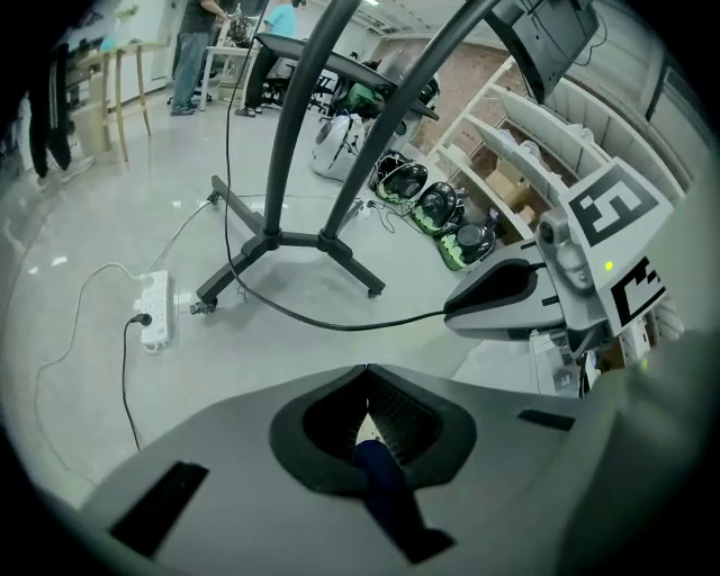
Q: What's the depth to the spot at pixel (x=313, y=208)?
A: About 1011 mm from the camera.
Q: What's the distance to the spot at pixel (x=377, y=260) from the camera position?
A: The spot at pixel (x=377, y=260) sits about 1049 mm away.
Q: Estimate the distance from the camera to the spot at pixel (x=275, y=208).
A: Looks like 462 mm.
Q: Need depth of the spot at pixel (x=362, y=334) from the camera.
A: It's roughly 737 mm from the lens.
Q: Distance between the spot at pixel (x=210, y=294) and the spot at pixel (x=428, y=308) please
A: About 1077 mm, straight-line.
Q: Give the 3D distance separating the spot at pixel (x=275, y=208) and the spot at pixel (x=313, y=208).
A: That's roughly 603 mm.
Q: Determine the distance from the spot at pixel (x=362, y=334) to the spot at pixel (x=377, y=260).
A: Estimated: 489 mm.
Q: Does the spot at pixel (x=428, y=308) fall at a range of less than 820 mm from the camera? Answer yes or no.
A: No
